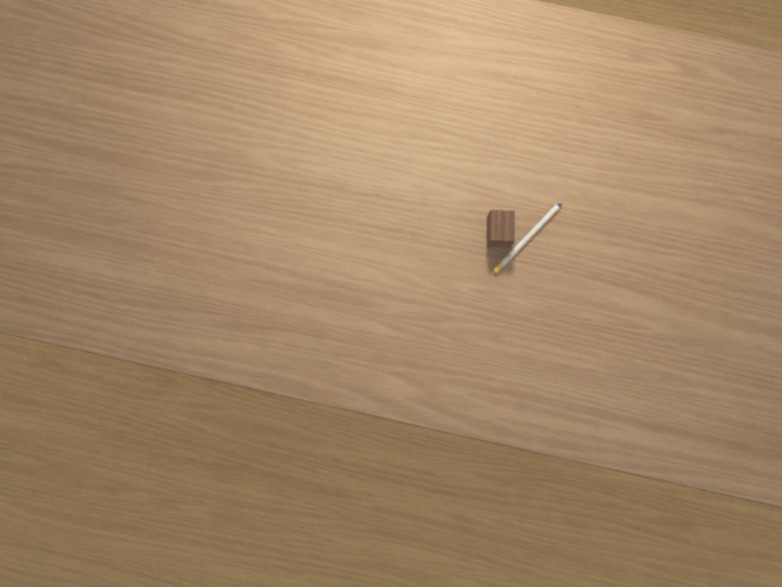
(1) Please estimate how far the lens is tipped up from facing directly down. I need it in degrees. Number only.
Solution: 9
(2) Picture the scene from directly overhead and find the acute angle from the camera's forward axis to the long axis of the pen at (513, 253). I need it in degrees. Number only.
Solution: 44
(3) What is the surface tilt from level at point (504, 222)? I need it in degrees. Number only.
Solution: 0
